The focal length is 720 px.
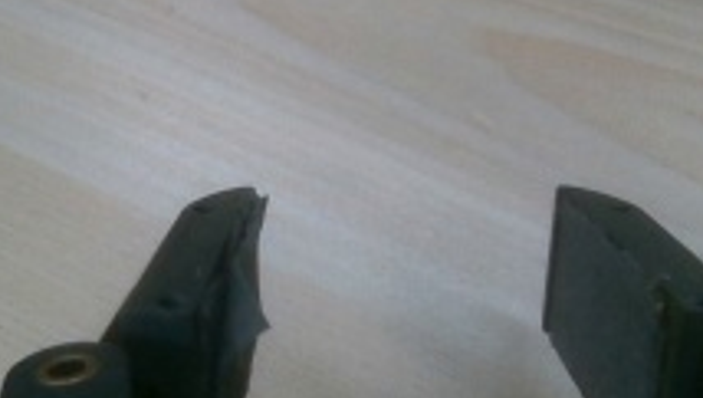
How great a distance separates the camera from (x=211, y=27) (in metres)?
0.165

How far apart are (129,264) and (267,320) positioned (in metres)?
0.032

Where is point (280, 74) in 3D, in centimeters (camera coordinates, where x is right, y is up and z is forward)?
(-1.6, 2.8, 15.9)

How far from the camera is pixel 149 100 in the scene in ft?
0.523

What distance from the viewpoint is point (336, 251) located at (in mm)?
143

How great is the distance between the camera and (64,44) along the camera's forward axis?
0.548 ft

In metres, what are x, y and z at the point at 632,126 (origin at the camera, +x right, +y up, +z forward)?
(0.058, 0.015, 0.148)

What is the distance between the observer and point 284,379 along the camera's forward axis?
0.135 metres

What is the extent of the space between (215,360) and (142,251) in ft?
0.256

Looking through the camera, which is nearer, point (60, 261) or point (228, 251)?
point (228, 251)

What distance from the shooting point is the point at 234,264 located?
0.084 m

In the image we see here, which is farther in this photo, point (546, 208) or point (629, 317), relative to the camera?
point (546, 208)

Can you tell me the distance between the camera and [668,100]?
0.490 ft

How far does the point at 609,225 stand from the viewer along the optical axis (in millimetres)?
88

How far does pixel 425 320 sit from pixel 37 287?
7.9 cm

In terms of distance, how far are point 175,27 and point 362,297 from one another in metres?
0.078

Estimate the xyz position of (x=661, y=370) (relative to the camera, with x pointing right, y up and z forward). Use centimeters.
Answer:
(3.1, -1.7, 7.2)

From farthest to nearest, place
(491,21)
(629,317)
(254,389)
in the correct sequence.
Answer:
1. (491,21)
2. (254,389)
3. (629,317)

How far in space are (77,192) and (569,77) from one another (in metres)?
0.108

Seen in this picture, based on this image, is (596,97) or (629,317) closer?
(629,317)

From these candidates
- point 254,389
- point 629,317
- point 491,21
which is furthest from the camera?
point 491,21

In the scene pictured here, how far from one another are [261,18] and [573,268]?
0.329ft

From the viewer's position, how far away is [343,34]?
0.161 m
